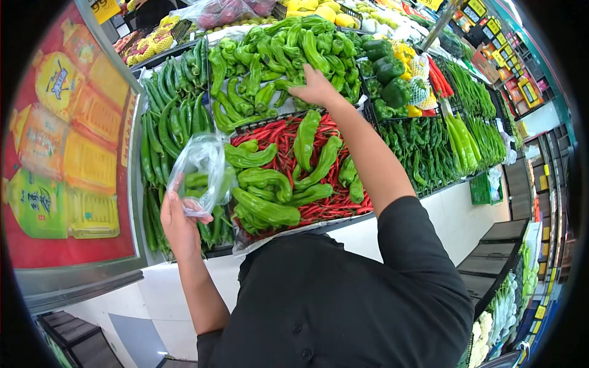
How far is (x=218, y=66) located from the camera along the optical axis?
1.594 feet

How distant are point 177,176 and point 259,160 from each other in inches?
8.76

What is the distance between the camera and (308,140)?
1.456 feet

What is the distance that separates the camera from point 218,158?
345 mm

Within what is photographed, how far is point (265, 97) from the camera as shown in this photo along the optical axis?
1.709 ft

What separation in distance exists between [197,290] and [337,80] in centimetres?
70.1

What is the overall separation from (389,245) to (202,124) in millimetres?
543

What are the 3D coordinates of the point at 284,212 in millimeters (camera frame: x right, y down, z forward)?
(-18, 57, 469)

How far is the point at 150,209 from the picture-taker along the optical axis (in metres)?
0.440

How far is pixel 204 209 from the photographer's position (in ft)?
0.950

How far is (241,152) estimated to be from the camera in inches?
17.78

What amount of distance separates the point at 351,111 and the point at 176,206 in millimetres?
356

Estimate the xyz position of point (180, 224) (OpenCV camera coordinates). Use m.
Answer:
(-0.181, 0.056, 0.265)

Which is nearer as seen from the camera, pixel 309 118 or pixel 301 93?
pixel 301 93

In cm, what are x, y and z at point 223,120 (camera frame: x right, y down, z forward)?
(-21.4, -21.7, 53.9)

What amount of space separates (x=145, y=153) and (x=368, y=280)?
583 millimetres

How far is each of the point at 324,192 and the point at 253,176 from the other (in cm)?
18.2

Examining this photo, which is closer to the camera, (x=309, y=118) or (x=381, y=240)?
(x=381, y=240)

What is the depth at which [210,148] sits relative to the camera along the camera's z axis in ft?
1.098

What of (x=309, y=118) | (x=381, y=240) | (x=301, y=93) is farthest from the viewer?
(x=309, y=118)

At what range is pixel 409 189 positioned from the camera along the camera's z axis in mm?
279

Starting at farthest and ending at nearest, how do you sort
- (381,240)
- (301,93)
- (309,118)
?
1. (309,118)
2. (301,93)
3. (381,240)
